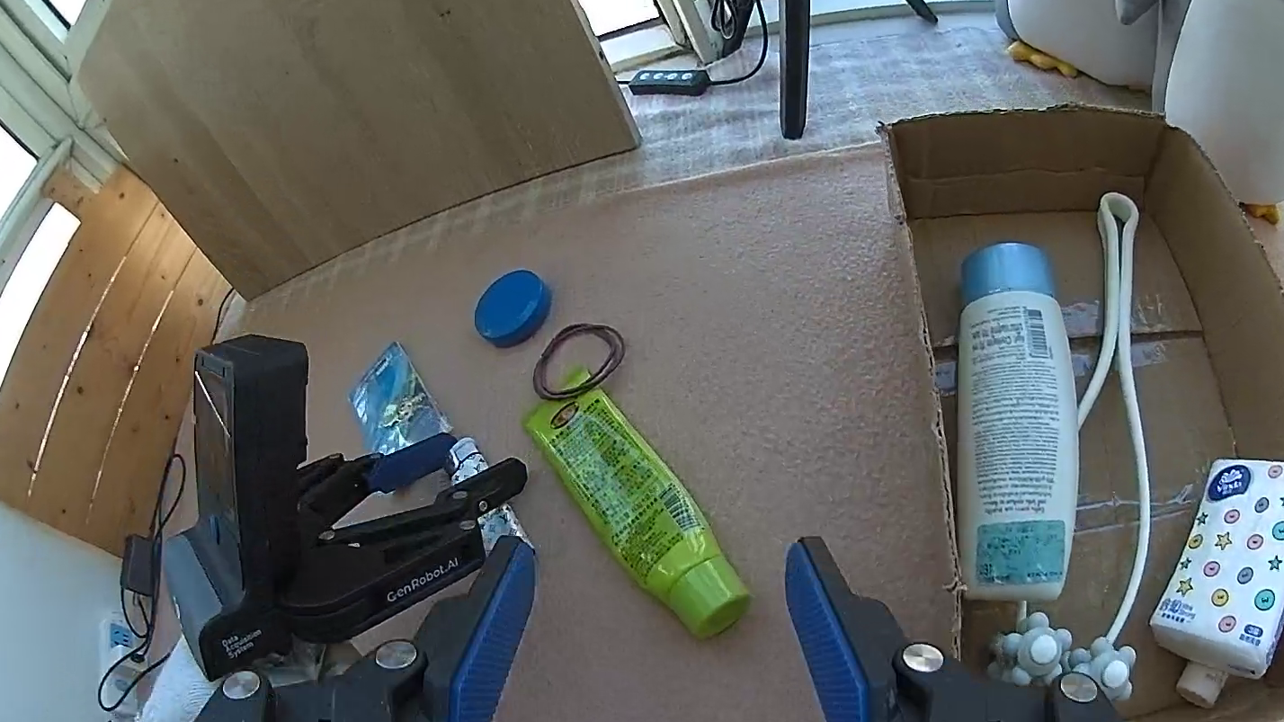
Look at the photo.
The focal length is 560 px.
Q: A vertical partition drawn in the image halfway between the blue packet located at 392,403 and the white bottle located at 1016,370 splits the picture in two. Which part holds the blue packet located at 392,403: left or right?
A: left
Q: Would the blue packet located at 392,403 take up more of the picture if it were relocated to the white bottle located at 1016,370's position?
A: yes
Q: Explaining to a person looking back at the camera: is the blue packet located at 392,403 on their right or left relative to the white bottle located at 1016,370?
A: right
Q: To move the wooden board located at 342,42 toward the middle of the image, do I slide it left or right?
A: right
